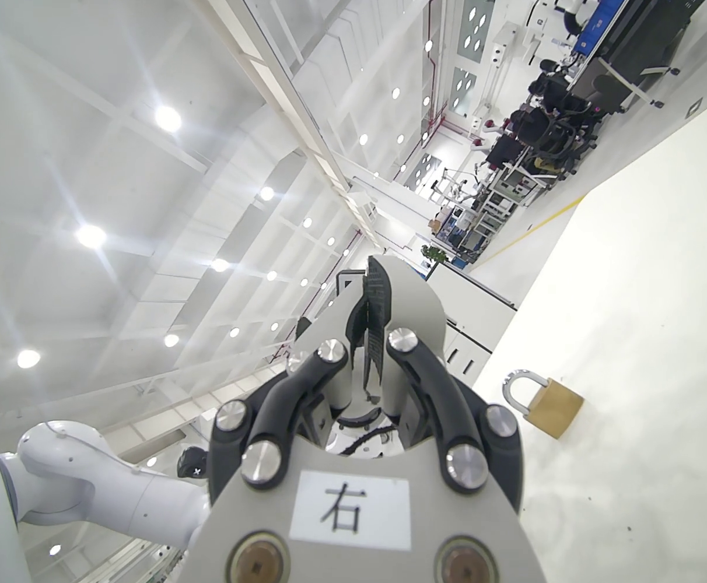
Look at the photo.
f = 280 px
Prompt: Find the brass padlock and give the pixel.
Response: (545, 403)

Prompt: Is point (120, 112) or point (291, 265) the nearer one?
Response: Comparing point (120, 112) with point (291, 265), the nearer to the camera is point (120, 112).

